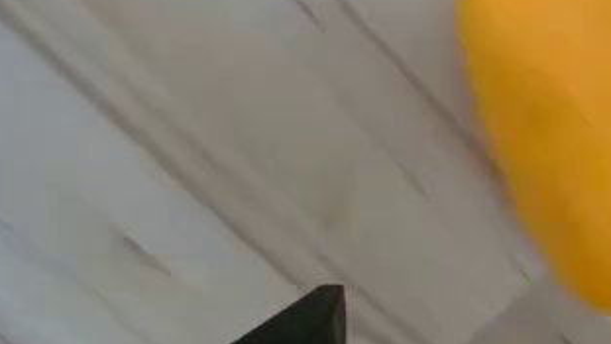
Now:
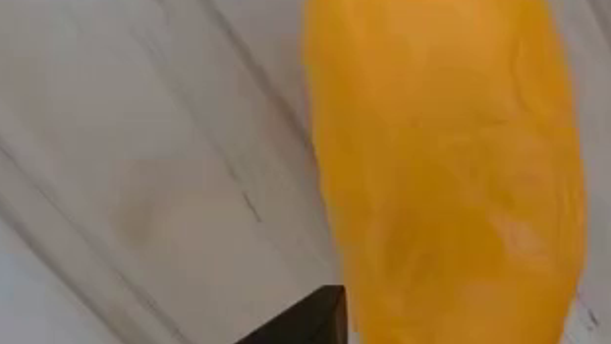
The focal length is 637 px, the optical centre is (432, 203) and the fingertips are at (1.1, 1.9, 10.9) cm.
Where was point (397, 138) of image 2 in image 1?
[555, 122]
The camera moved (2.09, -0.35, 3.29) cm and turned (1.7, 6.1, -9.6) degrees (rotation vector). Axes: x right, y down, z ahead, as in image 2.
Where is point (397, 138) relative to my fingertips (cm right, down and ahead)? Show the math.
Same point in image 1: (555, 122)
Lens distortion: small
Without the rotation = (555, 122) rotated by (-1.7, -6.1, 9.6) degrees = (496, 158)
Shift in x = 496 - 397 = 99 px
Pixels from centre = 496 - 432 = 64 px
Depth = (focal length * move right - pixels from centre * move ahead) / shift = (637 * 2.09 - 64 * 3.29) / 99 = (1331.33 - 210.56) / 99 = 1120.77 / 99 = 11.3 cm
Right of the camera = (x - centre x) * depth / focal length = (397 - 432) * 11.3 / 637 = -0.6 cm
Down from the camera = (y - centre y) * depth / focal length = (138 - 203) * 11.3 / 637 = -1.2 cm
From the fingertips = (right, down, depth) - fingertips = (-0.6, -1.2, 11.3) - (1.1, 1.9, 10.9) = (-1.7, -3.1, 0.4) cm
Between the fingers? no
